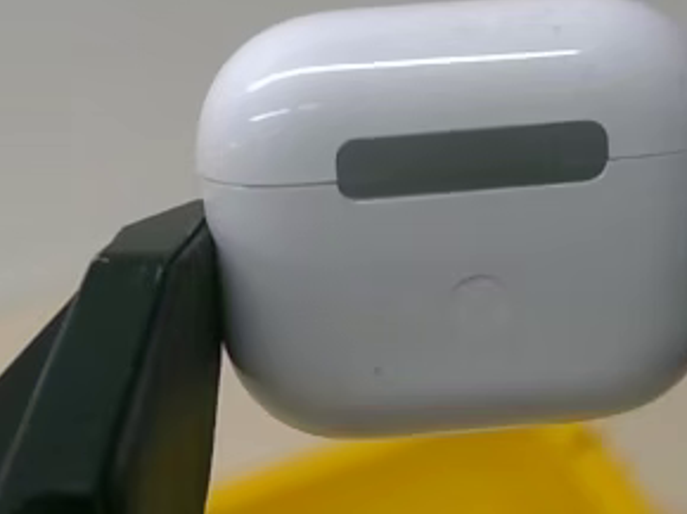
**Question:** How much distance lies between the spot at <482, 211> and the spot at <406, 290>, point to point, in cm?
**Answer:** 1.0cm

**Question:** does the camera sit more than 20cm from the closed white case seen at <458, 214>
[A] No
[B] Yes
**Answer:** [A]

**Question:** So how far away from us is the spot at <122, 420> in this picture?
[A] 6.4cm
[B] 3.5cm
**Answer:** [A]

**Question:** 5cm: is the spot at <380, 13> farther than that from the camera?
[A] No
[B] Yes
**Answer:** [B]

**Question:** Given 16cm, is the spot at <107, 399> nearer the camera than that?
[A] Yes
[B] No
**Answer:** [A]

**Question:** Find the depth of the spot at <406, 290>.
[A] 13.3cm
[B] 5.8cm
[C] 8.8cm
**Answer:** [C]

